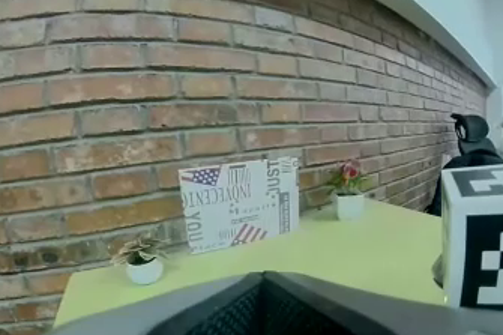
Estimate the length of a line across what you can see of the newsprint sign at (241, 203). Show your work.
Real size ≈ 24.6 cm
Edge pixels: (185, 212), (298, 195)
Size in pixels = √((298 − 185)² + (212 − 195)²) = 114 px
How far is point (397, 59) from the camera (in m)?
0.781
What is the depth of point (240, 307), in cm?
8.6
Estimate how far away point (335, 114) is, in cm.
62.8
